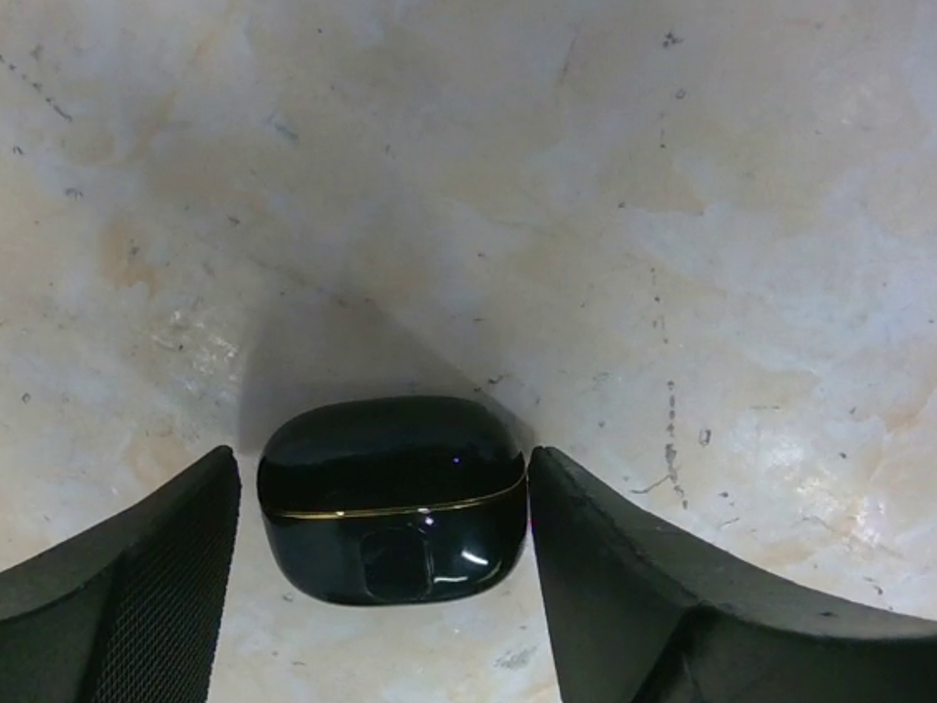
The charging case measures 5.3 cm across.
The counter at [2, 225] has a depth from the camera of 13.8 cm.
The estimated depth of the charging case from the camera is 13.3 cm.
